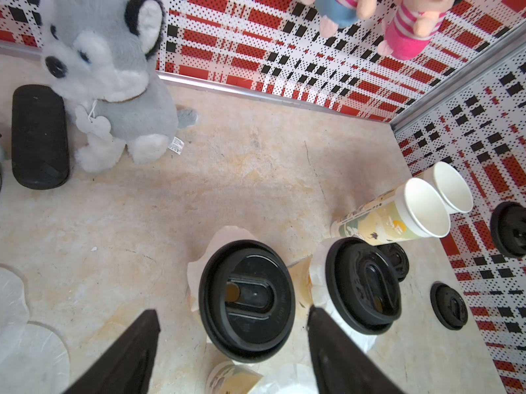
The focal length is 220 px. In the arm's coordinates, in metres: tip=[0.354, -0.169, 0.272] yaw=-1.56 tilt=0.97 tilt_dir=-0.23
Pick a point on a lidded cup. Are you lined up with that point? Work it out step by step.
Lidded cup: pixel (246, 296)
Where the gripper would land if lowered straight down: (170, 314)
Error right in the image ≈ 0.039 m
Error up in the image ≈ 0.014 m
Image right, in the arm's axes = (cos(yaw), sin(yaw)) = (cos(-1.56), sin(-1.56)) = (0.011, -1.000)
Image up, in the arm's axes = (-sin(yaw), cos(yaw)) = (1.000, 0.011)
Move = error right * image right + error up * image up = 0.039 * (0.011, -1.000) + 0.014 * (1.000, 0.011) = (0.014, -0.039) m
Goal = tip + move = (0.354, -0.169) + (0.014, -0.039) = (0.368, -0.208) m
Length of the move = sqrt(0.014^2 + (-0.039)^2) = 0.041 m
Lined up (within 0.02 m)? 0.041 >= 0.02, so no
